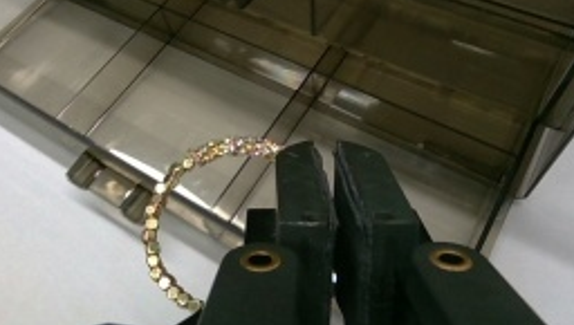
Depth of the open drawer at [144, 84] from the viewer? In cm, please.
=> The camera is 20.2 cm from the open drawer at [144, 84].
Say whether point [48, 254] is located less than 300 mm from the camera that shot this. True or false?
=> true
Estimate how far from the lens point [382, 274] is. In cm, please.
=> It's about 7.4 cm away.
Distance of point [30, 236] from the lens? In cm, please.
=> 17.1 cm from the camera.
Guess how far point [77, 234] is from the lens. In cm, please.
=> Looks like 17.1 cm.
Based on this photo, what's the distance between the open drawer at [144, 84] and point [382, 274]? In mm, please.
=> approx 156 mm
